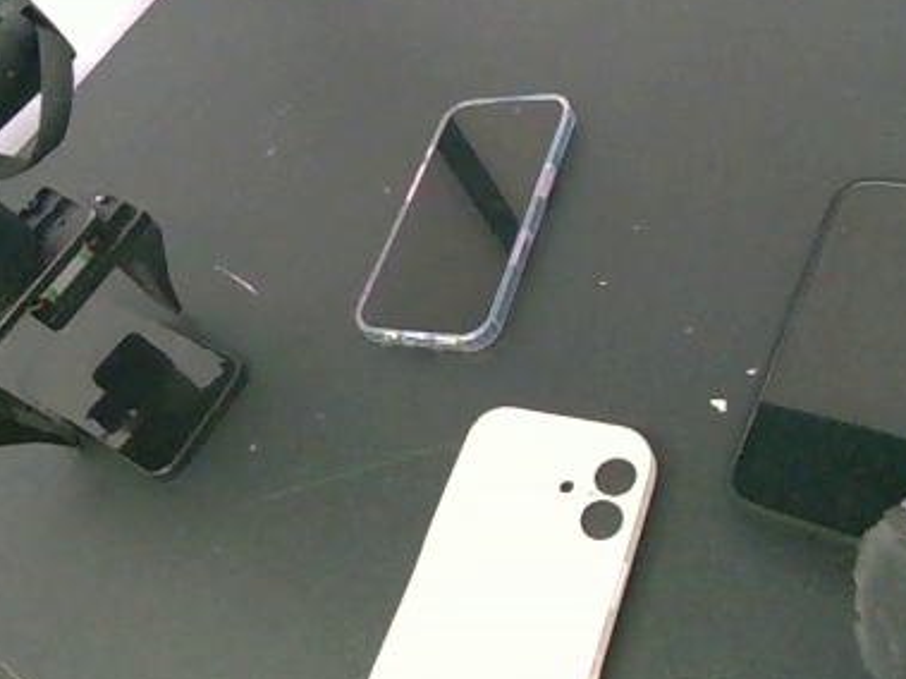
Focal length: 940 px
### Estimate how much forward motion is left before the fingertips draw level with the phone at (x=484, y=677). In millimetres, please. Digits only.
149

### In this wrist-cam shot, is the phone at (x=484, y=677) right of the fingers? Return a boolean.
True

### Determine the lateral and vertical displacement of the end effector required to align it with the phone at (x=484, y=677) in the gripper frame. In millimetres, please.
26 right / 202 down

